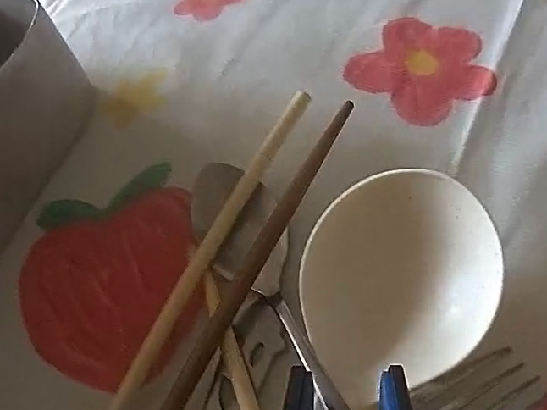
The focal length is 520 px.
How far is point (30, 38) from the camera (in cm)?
14.7
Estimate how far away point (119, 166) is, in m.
0.184
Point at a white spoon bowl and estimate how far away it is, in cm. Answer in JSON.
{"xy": [400, 271], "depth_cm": 14.5}
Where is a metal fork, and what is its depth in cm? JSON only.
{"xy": [485, 390], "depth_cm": 14.3}
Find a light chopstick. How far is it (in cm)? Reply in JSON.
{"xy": [214, 246], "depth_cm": 16.5}
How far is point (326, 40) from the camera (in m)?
0.200
